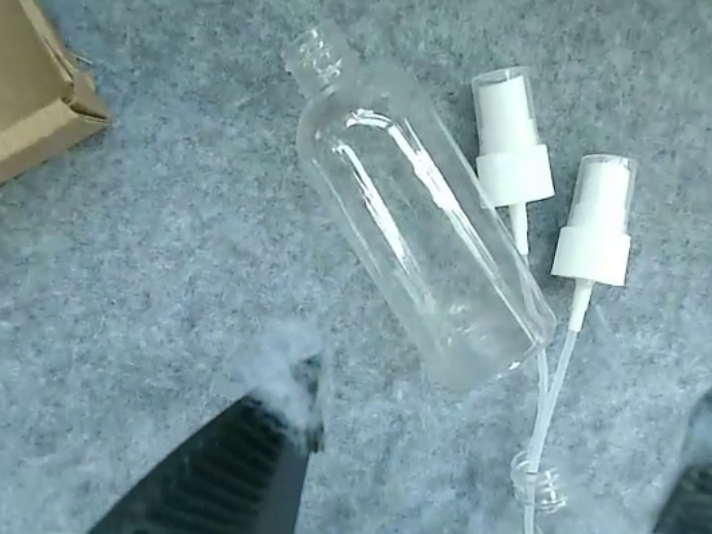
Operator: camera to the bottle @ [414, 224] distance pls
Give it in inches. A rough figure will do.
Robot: 8 in or so.
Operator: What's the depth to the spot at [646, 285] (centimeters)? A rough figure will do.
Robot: I'd say 22 cm.
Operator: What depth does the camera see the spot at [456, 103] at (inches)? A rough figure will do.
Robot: 8 in.
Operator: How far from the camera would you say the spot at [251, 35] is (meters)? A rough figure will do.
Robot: Its depth is about 0.19 m.
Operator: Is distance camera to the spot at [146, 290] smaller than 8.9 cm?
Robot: No
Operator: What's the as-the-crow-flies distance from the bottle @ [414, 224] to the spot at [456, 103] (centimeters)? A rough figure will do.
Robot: Roughly 4 cm.
